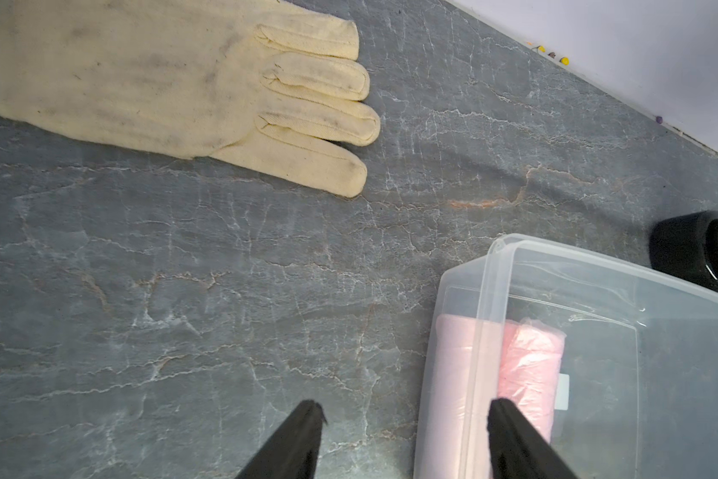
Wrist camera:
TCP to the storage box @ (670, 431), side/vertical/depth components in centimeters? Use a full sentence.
For the tool tip to get to the storage box @ (670, 431), move it 30.4 cm to the right, 22.3 cm down and 13.8 cm forward.
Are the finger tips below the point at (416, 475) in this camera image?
No.
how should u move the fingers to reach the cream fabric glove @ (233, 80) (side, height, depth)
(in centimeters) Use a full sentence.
Reaching the cream fabric glove @ (233, 80) means the fingers travel 11.4 cm to the left, 9.8 cm up and 16.4 cm forward.
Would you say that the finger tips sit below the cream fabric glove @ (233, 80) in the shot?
Yes.
